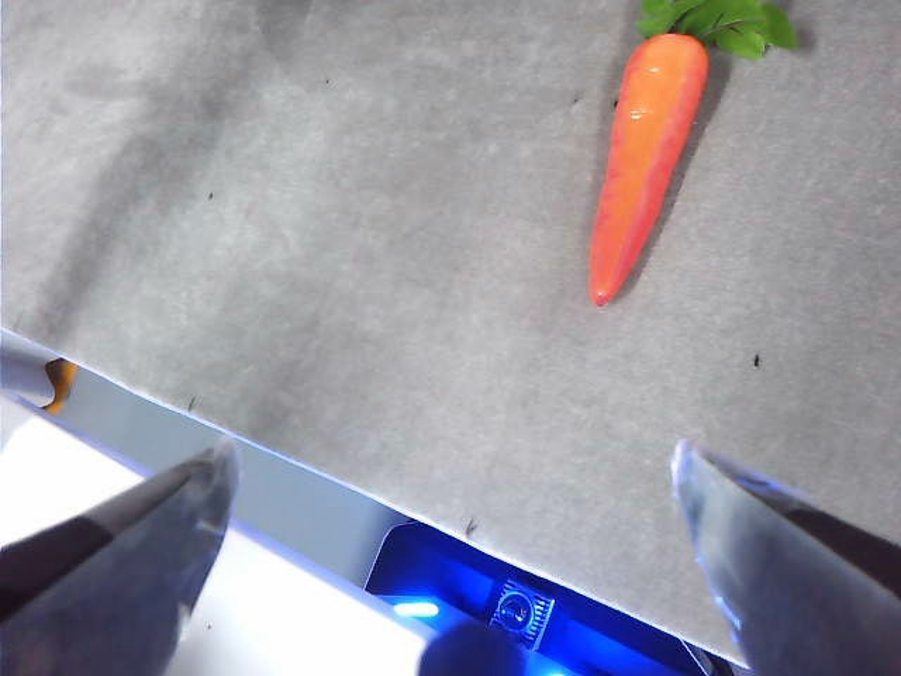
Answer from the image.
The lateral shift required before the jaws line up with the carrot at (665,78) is 10 centimetres to the right.
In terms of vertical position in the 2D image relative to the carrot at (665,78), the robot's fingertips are further down.
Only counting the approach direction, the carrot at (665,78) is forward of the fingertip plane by 23 centimetres.
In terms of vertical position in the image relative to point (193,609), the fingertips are further up.
